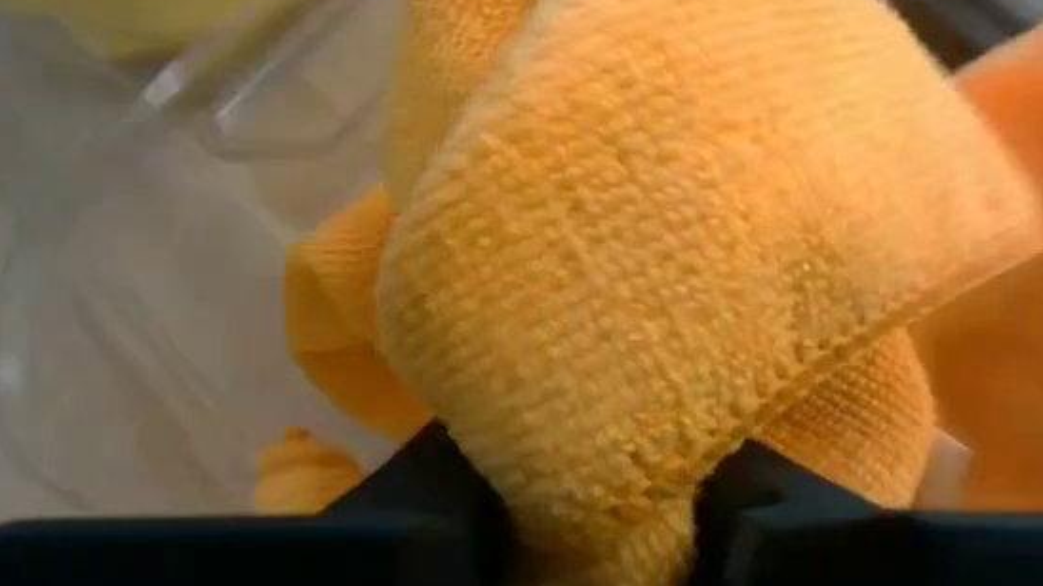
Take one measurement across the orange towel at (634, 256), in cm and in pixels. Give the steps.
True span ≈ 7.5 cm
Edge pixels: (448, 429), (895, 16)
Span in the image = √((895 − 448)² + (429 − 16)²) = 609 px
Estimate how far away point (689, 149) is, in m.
0.069
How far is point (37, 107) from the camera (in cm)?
22.3
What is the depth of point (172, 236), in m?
0.208
